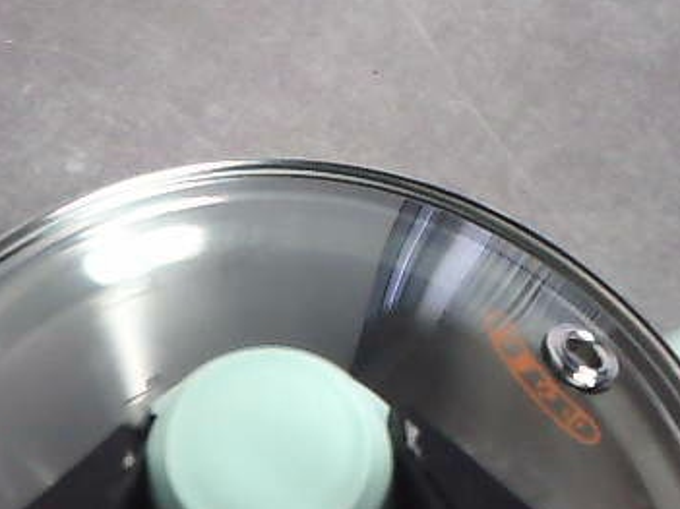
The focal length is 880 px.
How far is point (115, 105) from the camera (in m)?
0.39
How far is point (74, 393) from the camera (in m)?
0.17
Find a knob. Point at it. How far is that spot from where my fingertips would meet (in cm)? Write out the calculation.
Where the fingertips would meet: at (281, 436), depth: about 12.3 cm
Knob: at (270, 457), depth: about 10.6 cm
Forward = object depth - fingertip depth = 10.6 - 12.3 = -1.7 cm
Right of the fingertips: about -0.2 cm
Down from the fingertips: about -0.1 cm
Total distance = sqrt(forward^2 + right^2 + down^2) = sqrt((-1.7)^2 + (-0.2)^2 + (-0.1)^2) = 1.7 cm
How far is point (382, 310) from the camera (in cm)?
17.8
